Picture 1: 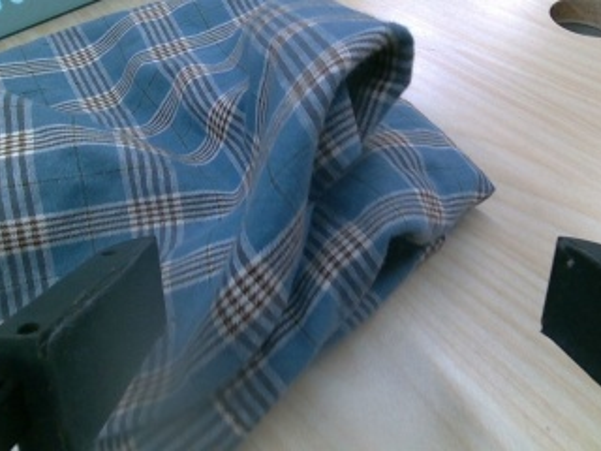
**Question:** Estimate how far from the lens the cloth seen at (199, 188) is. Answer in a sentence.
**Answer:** I'd say 0.153 m.

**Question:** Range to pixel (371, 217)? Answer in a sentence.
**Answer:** It's 0.117 m away.

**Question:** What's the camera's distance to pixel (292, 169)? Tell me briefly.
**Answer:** Depth: 0.093 m.

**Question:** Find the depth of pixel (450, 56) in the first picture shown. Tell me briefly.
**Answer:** Looks like 0.242 m.

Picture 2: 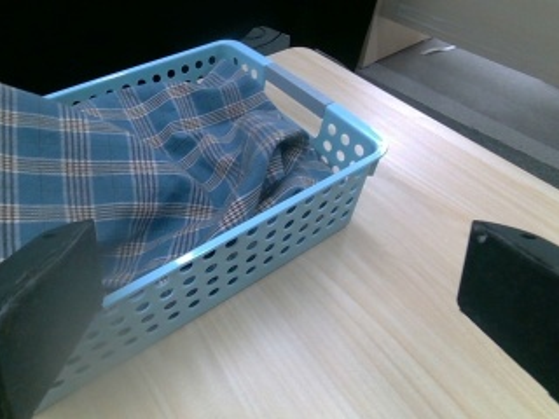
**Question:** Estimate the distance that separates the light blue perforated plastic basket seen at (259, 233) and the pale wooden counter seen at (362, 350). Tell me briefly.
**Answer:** Around 0.105 m, point to point.

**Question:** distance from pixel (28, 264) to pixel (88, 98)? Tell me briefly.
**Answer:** Just about 0.300 m.

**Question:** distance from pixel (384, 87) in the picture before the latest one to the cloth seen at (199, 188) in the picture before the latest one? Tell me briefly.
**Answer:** ~0.076 m

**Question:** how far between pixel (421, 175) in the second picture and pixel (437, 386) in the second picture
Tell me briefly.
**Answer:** About 0.195 m.

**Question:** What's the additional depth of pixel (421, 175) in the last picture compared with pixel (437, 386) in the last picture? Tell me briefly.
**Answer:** 0.129 m, approximately.

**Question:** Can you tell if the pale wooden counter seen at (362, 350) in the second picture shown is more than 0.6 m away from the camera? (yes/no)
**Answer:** no

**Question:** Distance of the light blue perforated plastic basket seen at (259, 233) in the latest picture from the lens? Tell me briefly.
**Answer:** About 0.233 m from the camera.

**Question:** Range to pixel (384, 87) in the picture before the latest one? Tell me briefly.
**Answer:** 0.116 m.

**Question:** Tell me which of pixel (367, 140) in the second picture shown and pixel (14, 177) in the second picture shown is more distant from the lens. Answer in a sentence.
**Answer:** I'd go with pixel (367, 140) in the second picture shown.

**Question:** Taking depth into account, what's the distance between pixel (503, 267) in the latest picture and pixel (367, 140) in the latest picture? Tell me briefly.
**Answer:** approx 0.198 m

